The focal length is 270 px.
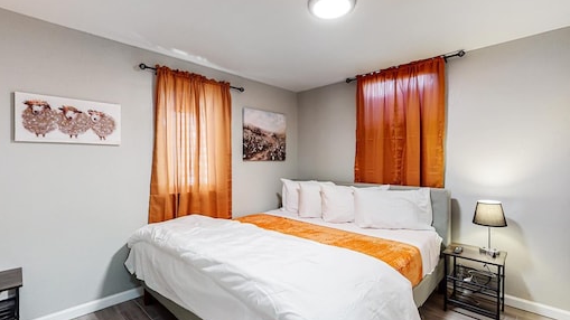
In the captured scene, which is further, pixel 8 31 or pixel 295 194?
pixel 295 194

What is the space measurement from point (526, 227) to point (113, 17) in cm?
397

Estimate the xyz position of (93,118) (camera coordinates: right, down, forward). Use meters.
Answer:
(-1.71, -0.37, 2.39)

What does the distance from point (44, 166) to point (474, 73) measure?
4011mm

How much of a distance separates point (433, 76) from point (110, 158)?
338cm

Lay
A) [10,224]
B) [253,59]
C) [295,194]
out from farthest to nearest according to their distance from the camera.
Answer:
[295,194]
[253,59]
[10,224]

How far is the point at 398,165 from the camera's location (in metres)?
3.18

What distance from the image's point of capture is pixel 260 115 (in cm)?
382

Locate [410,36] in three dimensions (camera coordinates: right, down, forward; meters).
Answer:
(1.14, -1.12, 2.45)

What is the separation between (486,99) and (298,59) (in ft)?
6.36

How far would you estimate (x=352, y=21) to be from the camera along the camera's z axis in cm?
220

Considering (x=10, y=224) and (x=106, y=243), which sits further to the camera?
(x=106, y=243)

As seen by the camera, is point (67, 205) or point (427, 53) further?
point (427, 53)

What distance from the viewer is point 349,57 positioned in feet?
9.68

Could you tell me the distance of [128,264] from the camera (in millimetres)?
2434

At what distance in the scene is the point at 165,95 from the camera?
9.18 ft

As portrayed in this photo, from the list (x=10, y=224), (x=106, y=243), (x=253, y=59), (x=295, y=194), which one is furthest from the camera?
(x=295, y=194)

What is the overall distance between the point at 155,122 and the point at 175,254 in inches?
57.9

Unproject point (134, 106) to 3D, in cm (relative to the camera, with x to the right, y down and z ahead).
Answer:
(-148, -52, 265)

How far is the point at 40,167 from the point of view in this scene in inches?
84.5

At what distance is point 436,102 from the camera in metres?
2.89

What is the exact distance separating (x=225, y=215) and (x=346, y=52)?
91.7 inches

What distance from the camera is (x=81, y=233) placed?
2.34m
